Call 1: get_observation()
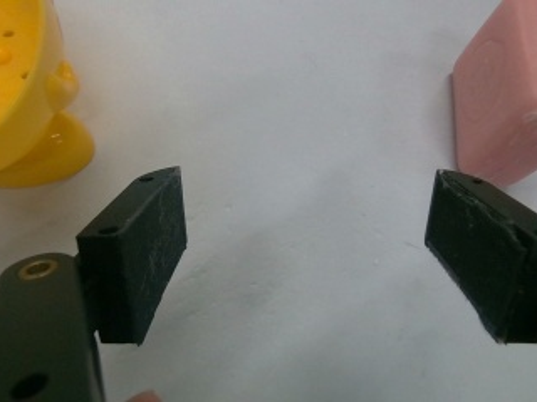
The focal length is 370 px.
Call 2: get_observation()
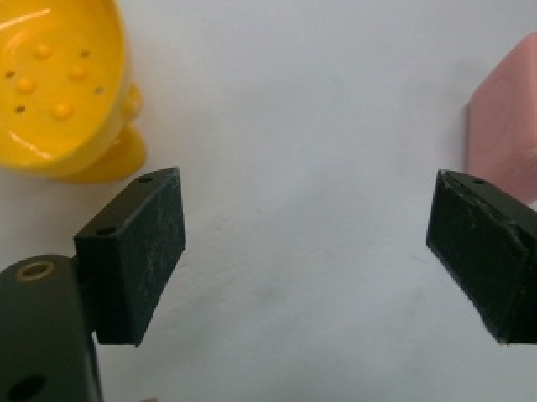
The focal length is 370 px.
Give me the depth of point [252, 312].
151mm
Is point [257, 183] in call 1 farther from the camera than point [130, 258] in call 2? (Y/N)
Y
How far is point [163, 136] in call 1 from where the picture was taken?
160mm
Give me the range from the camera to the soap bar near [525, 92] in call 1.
128mm
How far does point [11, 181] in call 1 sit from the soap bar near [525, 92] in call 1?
191mm
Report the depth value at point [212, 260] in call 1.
138mm
